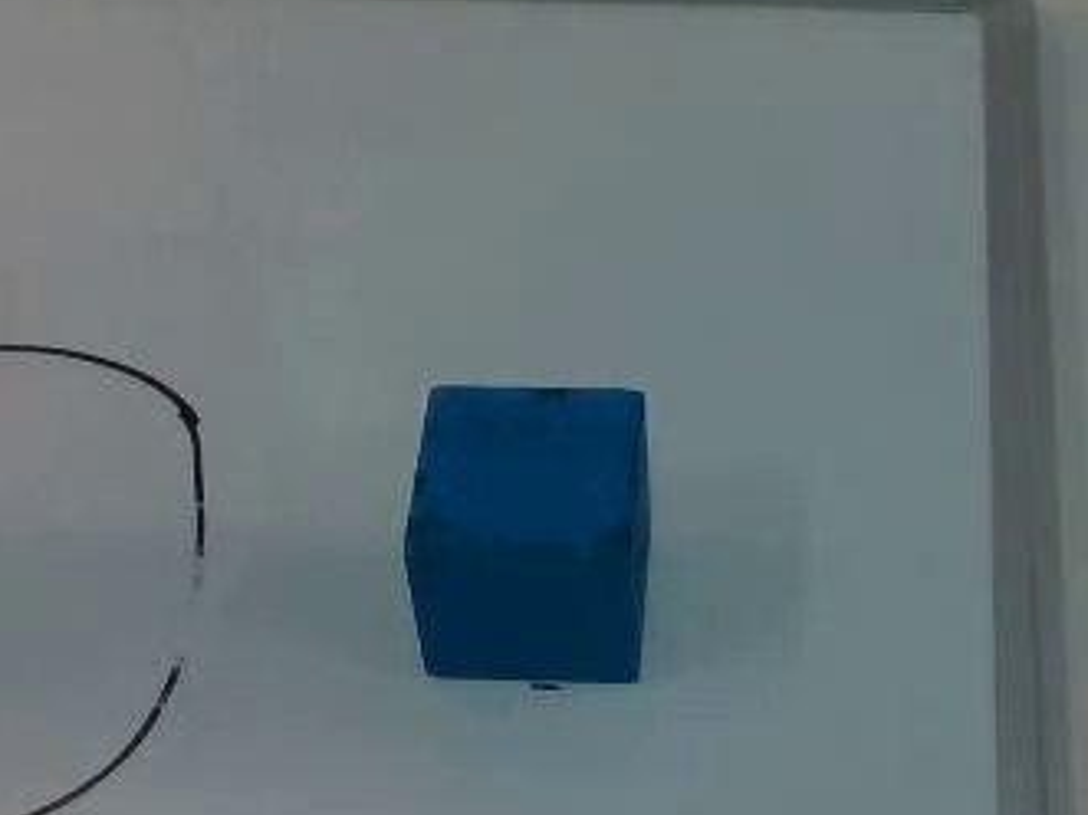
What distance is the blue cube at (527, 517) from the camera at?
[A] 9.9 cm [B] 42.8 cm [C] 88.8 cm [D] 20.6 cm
B
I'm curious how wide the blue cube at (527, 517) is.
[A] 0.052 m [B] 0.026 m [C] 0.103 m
A
